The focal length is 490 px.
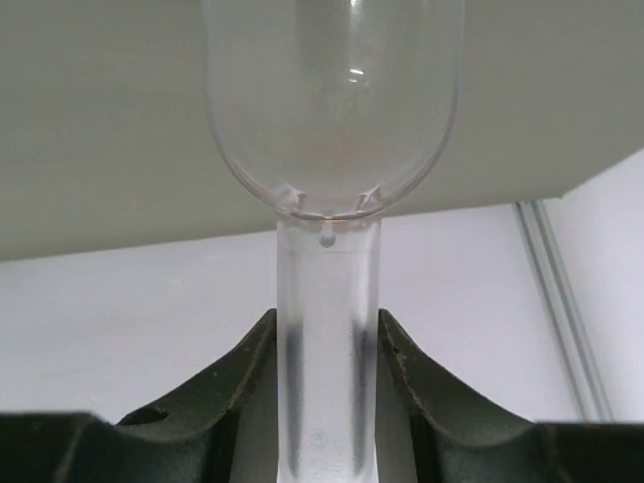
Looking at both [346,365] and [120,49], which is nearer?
[346,365]

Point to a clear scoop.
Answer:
(330, 357)

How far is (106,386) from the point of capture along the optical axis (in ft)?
1.666

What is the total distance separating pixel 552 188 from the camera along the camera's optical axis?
609mm

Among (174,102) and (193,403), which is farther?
(174,102)

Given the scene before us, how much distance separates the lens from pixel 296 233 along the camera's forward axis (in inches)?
4.71

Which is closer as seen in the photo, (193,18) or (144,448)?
(144,448)

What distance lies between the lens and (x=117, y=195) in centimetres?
38.7

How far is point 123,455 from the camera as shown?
0.039 m

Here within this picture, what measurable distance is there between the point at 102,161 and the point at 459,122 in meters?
0.260

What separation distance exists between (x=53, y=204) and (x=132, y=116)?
0.137 metres

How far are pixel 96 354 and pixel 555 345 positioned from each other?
1.830 feet

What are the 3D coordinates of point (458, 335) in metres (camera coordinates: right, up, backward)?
(0.172, -0.118, -0.610)

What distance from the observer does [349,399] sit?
124 millimetres

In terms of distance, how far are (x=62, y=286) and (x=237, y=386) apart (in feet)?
1.678

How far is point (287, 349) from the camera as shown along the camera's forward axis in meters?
0.122

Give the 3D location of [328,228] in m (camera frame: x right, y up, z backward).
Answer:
(0.002, 0.003, -0.118)

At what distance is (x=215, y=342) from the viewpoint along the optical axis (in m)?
0.543
